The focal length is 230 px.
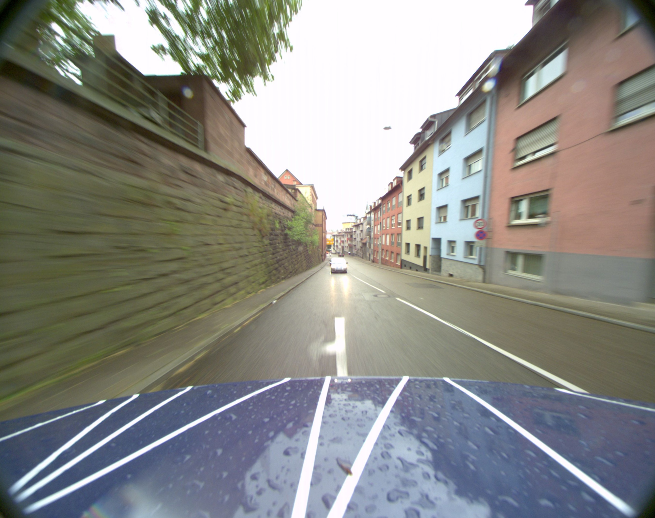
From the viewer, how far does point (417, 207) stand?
24.1 m

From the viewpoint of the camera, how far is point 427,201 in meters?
21.4

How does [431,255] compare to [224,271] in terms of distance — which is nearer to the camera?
[224,271]

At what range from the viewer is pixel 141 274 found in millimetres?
4284

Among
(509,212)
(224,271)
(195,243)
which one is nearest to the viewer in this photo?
(195,243)

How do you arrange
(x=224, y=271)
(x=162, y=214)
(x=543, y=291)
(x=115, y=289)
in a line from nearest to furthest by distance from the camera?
(x=115, y=289) < (x=162, y=214) < (x=224, y=271) < (x=543, y=291)

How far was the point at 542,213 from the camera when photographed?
1000 cm

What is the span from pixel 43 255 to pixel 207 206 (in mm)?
4403

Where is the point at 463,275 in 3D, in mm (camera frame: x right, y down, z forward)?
(8997, 934, 15336)

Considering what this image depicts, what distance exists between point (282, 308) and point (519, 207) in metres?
12.2

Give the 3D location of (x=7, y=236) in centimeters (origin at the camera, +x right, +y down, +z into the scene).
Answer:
(-365, -28, 262)

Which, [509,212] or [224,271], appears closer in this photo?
[224,271]

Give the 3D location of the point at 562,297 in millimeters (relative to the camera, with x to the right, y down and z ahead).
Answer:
(8834, 1351, 8676)

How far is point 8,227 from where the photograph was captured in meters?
2.65

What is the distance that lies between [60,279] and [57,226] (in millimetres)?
741

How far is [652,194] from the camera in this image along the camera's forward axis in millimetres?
6209

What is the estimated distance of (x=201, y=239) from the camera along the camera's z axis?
6.36 metres

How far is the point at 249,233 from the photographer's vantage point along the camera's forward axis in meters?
10.2

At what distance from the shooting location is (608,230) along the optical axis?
720cm

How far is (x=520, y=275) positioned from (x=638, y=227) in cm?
463

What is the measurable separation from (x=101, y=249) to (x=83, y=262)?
1.15ft

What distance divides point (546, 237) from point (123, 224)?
44.7 ft

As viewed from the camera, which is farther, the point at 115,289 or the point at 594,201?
the point at 594,201
